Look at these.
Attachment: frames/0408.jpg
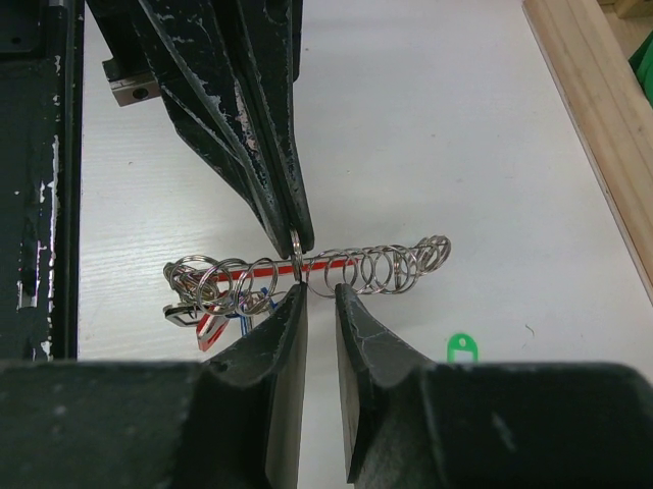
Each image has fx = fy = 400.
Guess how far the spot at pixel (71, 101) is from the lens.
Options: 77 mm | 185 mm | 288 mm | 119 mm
288 mm
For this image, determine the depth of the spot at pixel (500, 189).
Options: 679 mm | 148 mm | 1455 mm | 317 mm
317 mm
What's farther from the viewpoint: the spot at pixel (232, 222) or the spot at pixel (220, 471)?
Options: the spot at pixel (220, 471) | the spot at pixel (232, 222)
the spot at pixel (232, 222)
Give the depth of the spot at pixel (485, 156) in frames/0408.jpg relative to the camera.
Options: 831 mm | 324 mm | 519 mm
324 mm
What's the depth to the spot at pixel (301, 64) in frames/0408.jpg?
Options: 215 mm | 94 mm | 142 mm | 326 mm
326 mm
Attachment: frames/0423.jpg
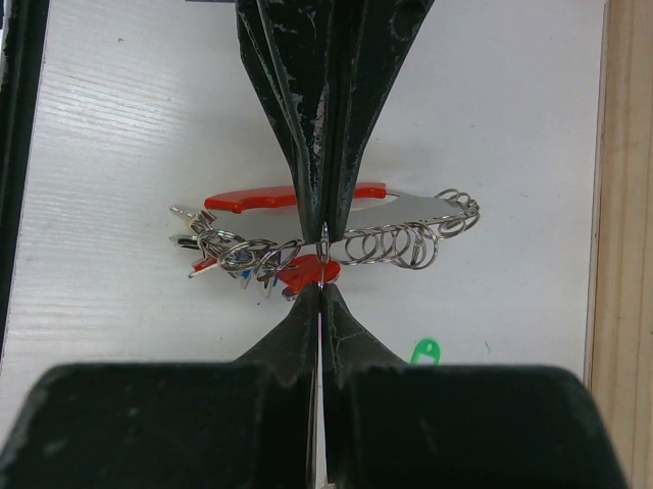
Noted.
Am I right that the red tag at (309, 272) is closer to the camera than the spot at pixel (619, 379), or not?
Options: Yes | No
Yes
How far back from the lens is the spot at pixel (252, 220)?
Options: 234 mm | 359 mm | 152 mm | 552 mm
234 mm
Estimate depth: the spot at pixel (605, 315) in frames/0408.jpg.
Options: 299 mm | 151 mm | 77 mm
299 mm
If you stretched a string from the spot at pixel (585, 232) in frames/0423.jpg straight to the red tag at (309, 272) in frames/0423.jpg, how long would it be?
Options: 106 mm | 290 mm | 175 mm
290 mm
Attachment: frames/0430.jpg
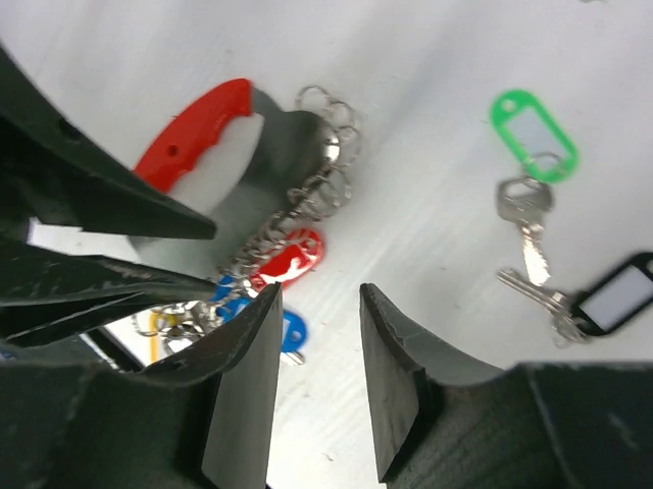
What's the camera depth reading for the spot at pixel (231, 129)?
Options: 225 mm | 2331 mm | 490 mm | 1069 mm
225 mm
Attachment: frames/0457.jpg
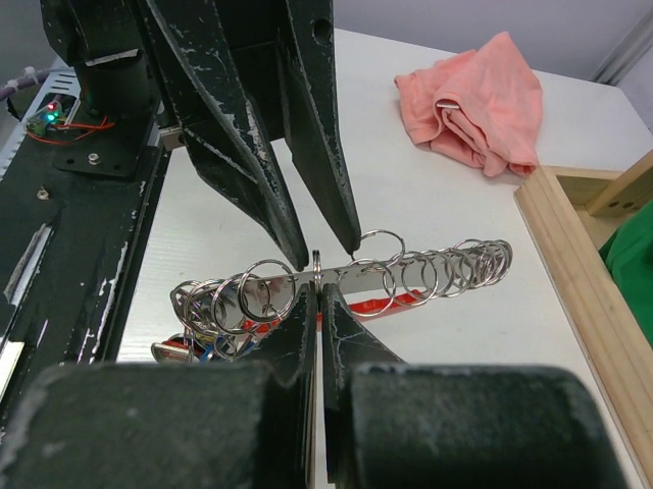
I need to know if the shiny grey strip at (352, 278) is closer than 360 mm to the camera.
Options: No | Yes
Yes
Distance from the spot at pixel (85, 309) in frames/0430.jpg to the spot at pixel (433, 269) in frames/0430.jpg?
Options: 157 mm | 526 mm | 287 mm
157 mm
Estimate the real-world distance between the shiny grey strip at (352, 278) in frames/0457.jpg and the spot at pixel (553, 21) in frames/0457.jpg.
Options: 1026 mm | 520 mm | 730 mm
730 mm
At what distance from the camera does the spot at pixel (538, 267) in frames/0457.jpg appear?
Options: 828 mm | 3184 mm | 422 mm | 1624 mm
422 mm
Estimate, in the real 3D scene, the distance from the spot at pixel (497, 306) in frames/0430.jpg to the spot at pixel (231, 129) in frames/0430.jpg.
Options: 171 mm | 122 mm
171 mm
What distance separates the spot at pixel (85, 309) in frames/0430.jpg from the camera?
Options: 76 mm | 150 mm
150 mm
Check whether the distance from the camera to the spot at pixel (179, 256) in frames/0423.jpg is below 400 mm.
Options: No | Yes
Yes
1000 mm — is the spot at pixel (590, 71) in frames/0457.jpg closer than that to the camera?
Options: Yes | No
Yes
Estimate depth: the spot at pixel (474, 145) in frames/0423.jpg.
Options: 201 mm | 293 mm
293 mm
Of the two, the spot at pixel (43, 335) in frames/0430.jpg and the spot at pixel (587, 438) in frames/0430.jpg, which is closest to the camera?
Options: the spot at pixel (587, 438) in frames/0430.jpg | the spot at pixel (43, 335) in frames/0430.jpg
the spot at pixel (587, 438) in frames/0430.jpg
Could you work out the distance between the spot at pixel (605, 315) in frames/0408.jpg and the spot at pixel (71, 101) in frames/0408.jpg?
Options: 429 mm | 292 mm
429 mm
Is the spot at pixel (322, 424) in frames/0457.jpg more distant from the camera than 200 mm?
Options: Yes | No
No
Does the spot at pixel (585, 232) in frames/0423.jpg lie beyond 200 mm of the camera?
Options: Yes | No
Yes
